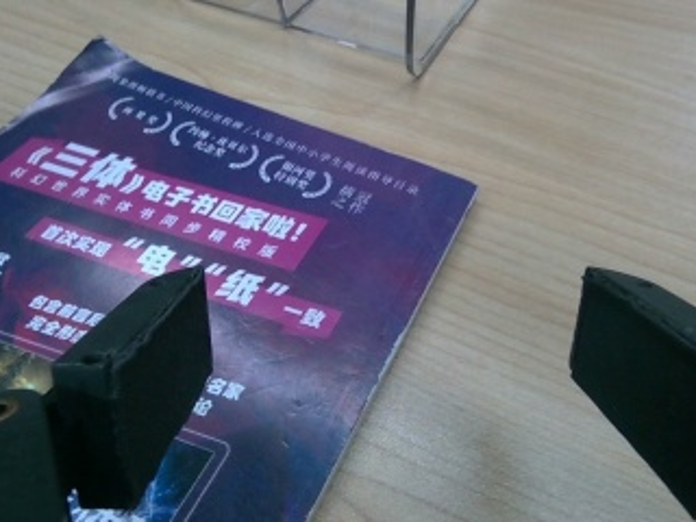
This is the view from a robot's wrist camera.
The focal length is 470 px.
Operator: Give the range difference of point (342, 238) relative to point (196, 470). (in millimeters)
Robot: 39
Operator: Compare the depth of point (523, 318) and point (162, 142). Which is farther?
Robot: point (162, 142)
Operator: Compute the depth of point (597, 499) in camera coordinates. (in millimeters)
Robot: 119
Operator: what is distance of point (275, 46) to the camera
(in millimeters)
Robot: 238
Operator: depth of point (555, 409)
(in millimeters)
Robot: 132
